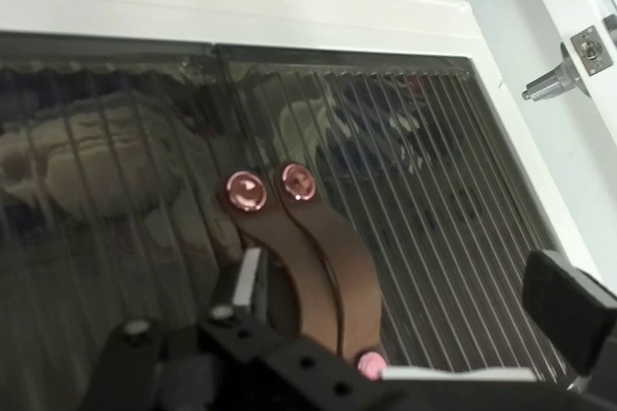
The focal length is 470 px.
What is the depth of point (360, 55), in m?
0.249
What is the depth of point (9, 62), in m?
0.149
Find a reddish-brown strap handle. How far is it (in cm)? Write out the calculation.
Pixel: (338, 241)
Edge pixels: (301, 165), (372, 349)
Size in pixels = √((372 − 301)² + (349 − 165)²) = 197 px
True size ≈ 7.4 cm
Distance from the camera = focal length × true size ÷ size in pixels = 470 × 7.4 ÷ 197 = 17.7 cm
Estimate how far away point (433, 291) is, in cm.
22.3
